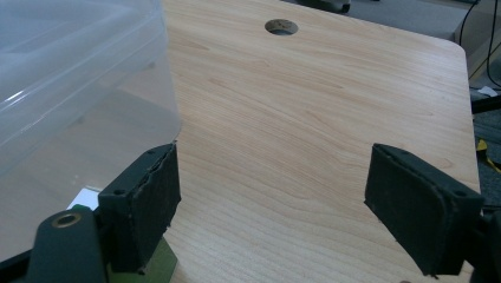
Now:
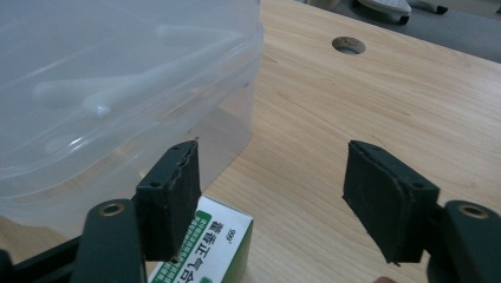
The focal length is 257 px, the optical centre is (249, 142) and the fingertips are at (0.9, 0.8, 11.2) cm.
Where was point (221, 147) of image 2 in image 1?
[133, 136]
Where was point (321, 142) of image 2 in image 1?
[256, 123]
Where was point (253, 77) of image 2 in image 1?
[158, 56]
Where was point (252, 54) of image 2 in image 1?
[153, 32]
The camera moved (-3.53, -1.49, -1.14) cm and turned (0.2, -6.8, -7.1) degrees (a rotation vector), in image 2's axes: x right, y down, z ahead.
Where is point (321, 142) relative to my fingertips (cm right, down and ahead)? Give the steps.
Same point in image 1: (256, 123)
Lens distortion: small
Corrected for the turn = (256, 123) rotated by (-0.2, 6.8, 7.1) degrees = (289, 127)
Shift in x = 289 - 321 = -32 px
Pixels from centre = 289 - 249 = 40 px
Depth = (focal length × move right - pixels from centre × move ahead) / shift = (257 × (-3.53) - 40 × (-1.14)) / (-32) = (-907.21 - (-45.6)) / (-32) = -861.61 / (-32) = 26.9 cm
Right of the camera = (x - centre x) × depth / focal length = (321 - 249) × 26.9 / 257 = 7.5 cm
Down from the camera = (y - centre y) × depth / focal length = (142 - 142) × 26.9 / 257 = 0.0 cm
From the fingertips = (right, down, depth) - fingertips = (7.5, 0.0, 26.9) - (0.9, 0.8, 11.2) = (6.6, -0.8, 15.7) cm
Between the fingers? no
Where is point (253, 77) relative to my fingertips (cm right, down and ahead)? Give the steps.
Same point in image 1: (158, 56)
Lens distortion: small
Corrected for the turn = (158, 56) rotated by (-0.2, 6.8, 7.1) degrees = (202, 51)
Shift in x = 202 - 253 = -51 px
Pixels from centre = 202 - 249 = -47 px
Depth = (focal length × move right - pixels from centre × move ahead) / shift = (257 × (-3.53) - (-47) × (-1.14)) / (-51) = (-907.21 - 53.58) / (-51) = -960.79 / (-51) = 18.8 cm
Right of the camera = (x - centre x) × depth / focal length = (253 - 249) × 18.8 / 257 = 0.3 cm
Down from the camera = (y - centre y) × depth / focal length = (77 - 142) × 18.8 / 257 = -4.8 cm
From the fingertips = (right, down, depth) - fingertips = (0.3, -4.8, 18.8) - (0.9, 0.8, 11.2) = (-0.6, -5.6, 7.6) cm
Between the fingers? no
